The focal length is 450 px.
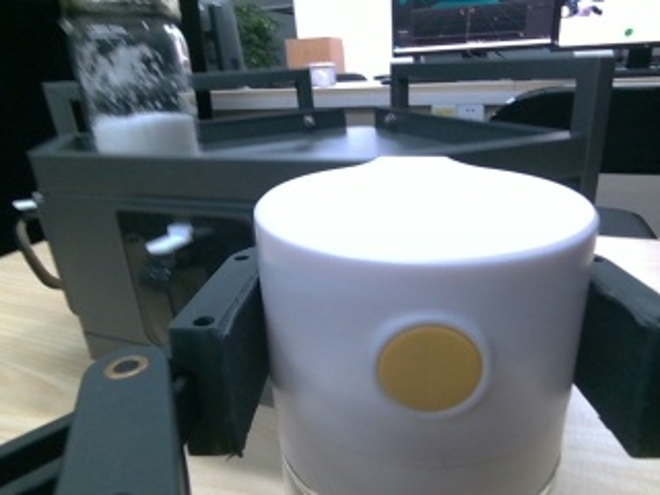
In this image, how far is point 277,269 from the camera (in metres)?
0.07

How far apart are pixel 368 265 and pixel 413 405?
0.077 feet

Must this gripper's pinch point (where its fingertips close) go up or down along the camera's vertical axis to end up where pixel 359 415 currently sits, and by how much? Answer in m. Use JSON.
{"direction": "down", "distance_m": 0.018}

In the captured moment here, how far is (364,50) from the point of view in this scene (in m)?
4.16

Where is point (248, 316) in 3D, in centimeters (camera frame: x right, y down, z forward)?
(-1.5, 1.3, 8.3)

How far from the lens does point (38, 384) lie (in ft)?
0.98

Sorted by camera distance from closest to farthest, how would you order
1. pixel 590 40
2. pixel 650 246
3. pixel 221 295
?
pixel 221 295 → pixel 650 246 → pixel 590 40

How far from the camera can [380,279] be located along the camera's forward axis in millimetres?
62

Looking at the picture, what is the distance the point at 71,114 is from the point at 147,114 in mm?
126

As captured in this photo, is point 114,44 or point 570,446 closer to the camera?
point 570,446

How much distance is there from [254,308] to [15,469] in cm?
4.1

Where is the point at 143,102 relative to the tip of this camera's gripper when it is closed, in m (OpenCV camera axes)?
(-0.126, -0.092, 0.156)

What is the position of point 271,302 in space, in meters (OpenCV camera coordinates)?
(-0.010, 0.010, 0.079)

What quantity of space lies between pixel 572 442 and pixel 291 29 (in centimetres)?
494.7

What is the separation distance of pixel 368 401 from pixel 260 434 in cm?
19.2

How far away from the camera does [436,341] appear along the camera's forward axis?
64mm

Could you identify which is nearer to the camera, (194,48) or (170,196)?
(170,196)

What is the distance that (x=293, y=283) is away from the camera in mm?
72

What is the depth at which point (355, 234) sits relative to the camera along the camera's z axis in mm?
68

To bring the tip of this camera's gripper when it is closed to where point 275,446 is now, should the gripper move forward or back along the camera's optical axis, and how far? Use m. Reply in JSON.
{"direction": "forward", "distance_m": 0.121}

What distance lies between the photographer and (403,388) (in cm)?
6.7

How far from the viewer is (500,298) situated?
6.2cm

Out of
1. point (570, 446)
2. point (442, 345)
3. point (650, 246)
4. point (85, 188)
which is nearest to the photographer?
point (442, 345)

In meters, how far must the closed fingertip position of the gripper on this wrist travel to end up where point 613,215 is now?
1.25

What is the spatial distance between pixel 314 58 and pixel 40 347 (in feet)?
14.12

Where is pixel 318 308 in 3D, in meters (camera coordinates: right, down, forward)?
(-0.002, 0.009, 0.069)

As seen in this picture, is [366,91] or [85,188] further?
[366,91]
